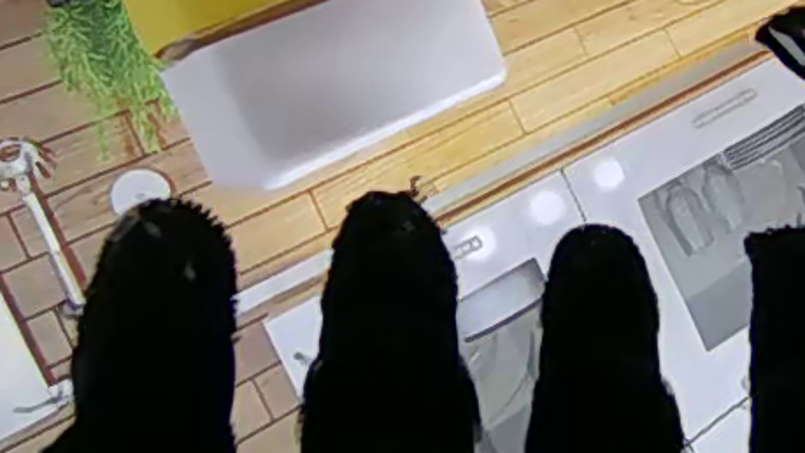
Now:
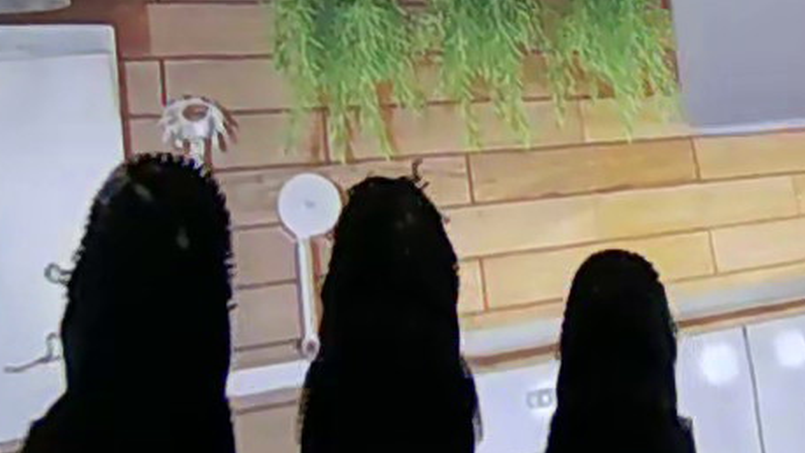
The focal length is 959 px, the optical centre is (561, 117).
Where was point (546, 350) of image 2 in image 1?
hidden
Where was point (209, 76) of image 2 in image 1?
[10, 118]
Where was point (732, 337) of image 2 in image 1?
[553, 182]
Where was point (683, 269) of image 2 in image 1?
[495, 140]
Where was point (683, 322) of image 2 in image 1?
[503, 183]
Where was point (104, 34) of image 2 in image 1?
out of view
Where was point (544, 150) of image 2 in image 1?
hidden
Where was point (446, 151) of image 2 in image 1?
hidden
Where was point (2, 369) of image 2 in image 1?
out of view
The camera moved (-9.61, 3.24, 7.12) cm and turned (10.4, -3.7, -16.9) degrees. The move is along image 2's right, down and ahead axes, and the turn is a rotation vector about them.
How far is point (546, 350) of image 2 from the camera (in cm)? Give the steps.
Match in image 1: hidden, so can't triangulate
Depth ~ 51.2 cm
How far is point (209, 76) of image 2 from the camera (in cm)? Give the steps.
Match in image 1: (10, 118)
Lens distortion: small
Without the rotation = (10, 118) rotated by (-10.4, 3.7, 16.9) degrees = (86, 141)
Parallax in x = 86 - 209 = -123 px
Pixels from centre = 86 - 561 = -475 px
Depth = (focal length * move right - pixels from centre * move ahead) / parallax = (959 * (-9.61) - (-475) * 7.12) / (-123) = (-9215.99 - (-3382)) / (-123) = -5833.99 / (-123) = 47.4 cm
